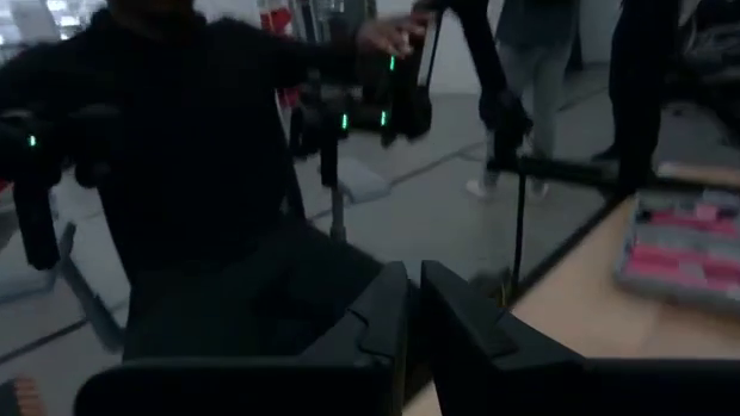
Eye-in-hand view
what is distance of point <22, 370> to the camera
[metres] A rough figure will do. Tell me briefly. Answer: Point <22, 370> lies at roughly 1.7 meters from the camera.
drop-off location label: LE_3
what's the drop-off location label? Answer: the drop-off location label is LE_3.
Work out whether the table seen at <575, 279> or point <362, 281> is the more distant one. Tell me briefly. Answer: Comparing point <362, 281> and the table seen at <575, 279>, the more distant object is point <362, 281>.
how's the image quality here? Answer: dim and blurry
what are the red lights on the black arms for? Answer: the small lights on the black arms are green, not red, and the photo doesn't show what they're for.
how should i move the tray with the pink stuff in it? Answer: keep it level and lift it with a steady grip so nothing inside tips out.
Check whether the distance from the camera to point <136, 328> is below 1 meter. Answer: Yes
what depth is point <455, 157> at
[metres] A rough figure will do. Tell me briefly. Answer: The distance between the lens and point <455, 157> is 3.5 meters.
